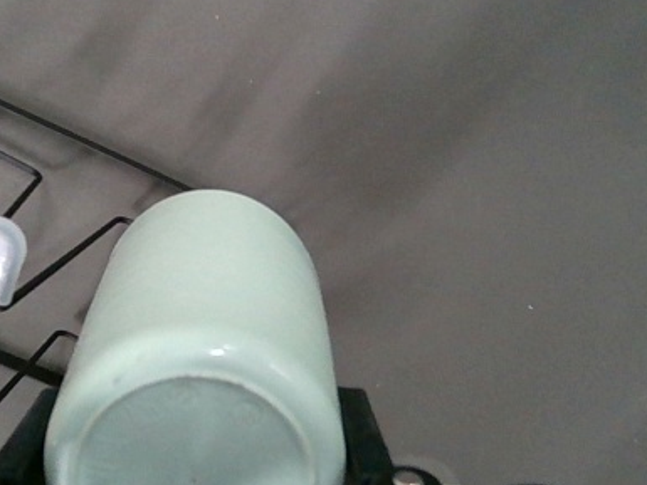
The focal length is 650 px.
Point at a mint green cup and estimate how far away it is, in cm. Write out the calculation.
Location: (197, 440)
Edges: (59, 395), (335, 395)
Apparent size = 335 − 59 = 276 px
Physical size ≈ 5.1 cm
Distance = focal length × physical size / apparent size = 650 × 5.1 / 276 = 12.0 cm
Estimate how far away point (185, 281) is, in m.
0.138
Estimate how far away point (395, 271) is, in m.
0.360
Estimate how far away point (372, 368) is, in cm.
37.3
